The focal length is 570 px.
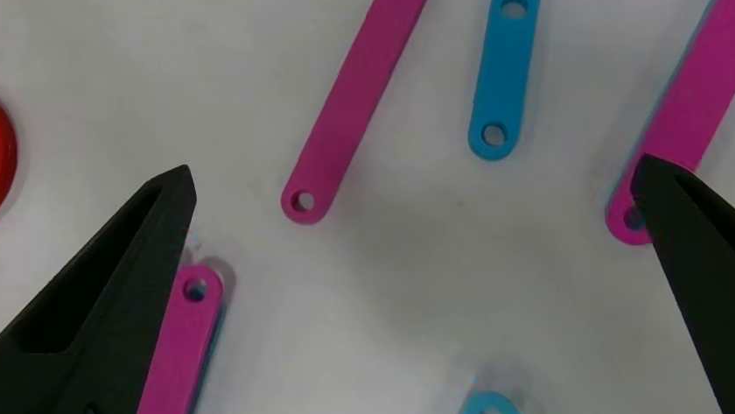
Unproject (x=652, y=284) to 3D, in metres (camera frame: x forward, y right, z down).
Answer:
(0.204, 0.102, 0.028)

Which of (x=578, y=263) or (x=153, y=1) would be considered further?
(x=153, y=1)

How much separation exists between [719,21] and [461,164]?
0.104m

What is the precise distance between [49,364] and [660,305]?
0.639ft

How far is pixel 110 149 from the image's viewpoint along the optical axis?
0.775ft

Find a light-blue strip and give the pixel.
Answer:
(513, 20)

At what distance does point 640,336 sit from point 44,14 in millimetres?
275

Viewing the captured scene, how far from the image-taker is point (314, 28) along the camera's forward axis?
9.09 inches

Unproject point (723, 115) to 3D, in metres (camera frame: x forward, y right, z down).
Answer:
(0.196, 0.124, -0.032)

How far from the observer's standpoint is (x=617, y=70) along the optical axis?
0.703ft

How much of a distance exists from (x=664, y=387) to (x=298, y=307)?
0.135m

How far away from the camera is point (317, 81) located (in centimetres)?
22.8

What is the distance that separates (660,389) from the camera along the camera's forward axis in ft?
0.655

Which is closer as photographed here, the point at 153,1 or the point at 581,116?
the point at 581,116

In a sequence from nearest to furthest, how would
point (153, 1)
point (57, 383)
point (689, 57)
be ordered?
point (57, 383) < point (689, 57) < point (153, 1)

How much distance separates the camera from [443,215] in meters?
0.216

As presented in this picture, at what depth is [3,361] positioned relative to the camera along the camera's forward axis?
0.249 feet

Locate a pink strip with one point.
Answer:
(367,72)

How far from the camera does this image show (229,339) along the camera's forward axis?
8.70 inches
